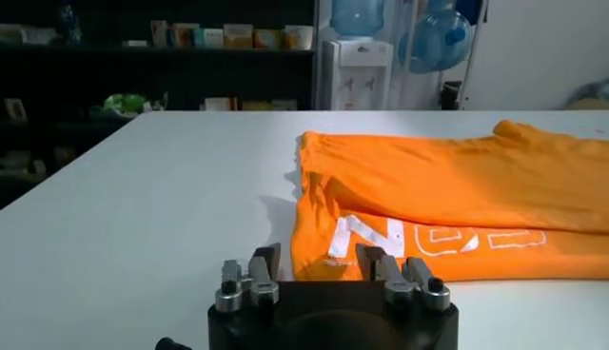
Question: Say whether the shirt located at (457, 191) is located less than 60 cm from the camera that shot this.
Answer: Yes.

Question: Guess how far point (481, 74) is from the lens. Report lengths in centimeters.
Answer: ~199.2 cm.

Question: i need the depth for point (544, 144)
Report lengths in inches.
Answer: ~18.5 in.

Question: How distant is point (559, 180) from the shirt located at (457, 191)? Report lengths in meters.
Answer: ~0.147 m.

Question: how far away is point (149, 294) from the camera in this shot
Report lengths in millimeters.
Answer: ~216 mm.

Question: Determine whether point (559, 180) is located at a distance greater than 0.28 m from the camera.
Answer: Yes.

